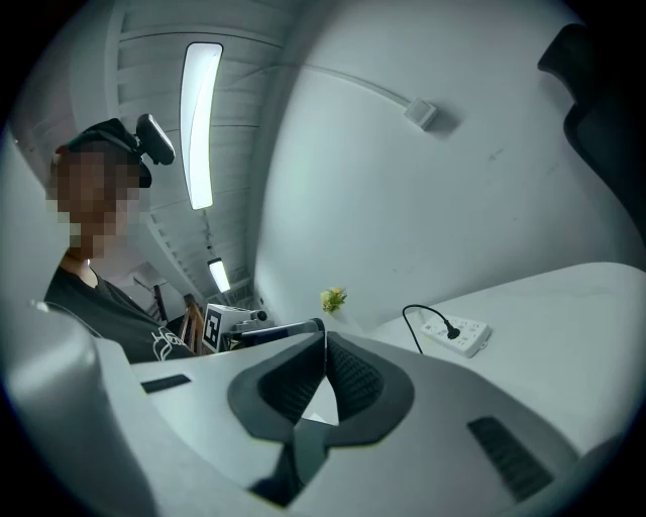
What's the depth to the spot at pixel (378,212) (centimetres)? Roughly 64.7 cm.
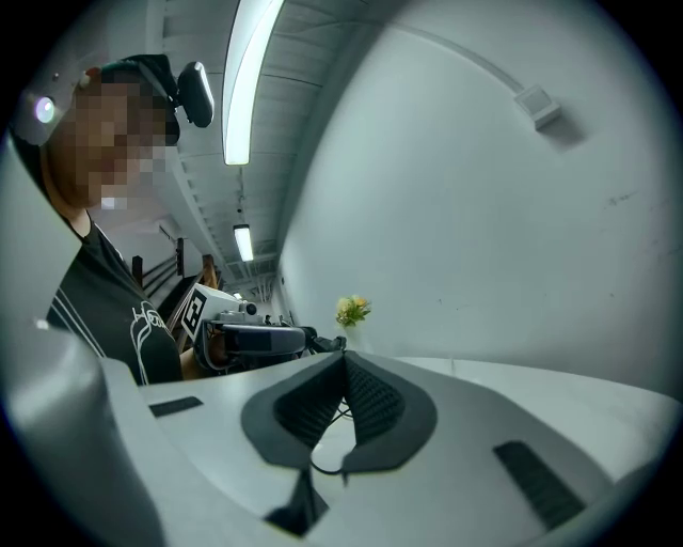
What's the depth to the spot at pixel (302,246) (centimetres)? Roughly 175.5 cm.
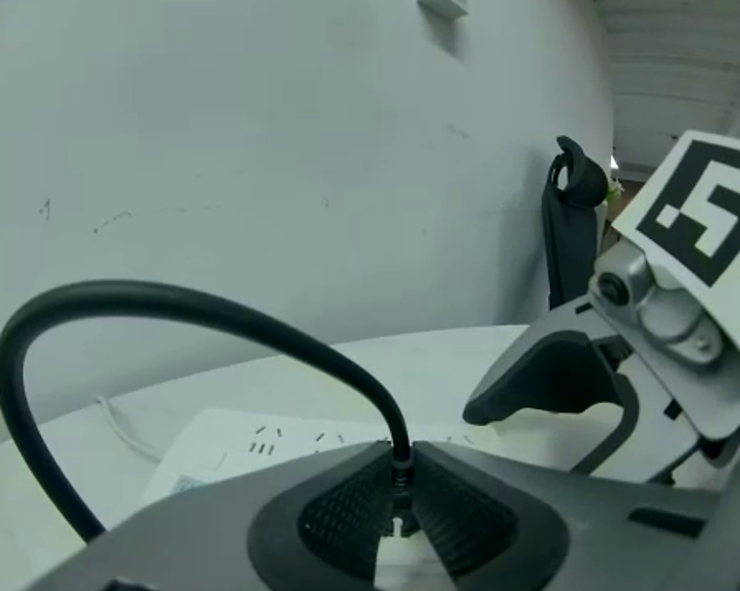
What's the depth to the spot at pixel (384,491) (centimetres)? Roughly 8.4 cm.
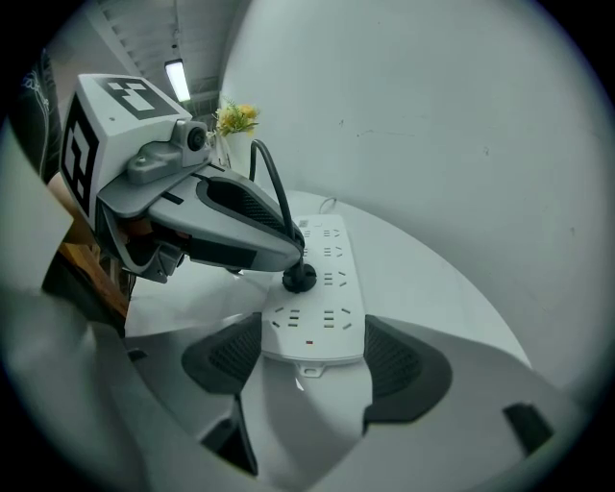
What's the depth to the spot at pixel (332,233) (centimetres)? Roughly 21.3 cm.
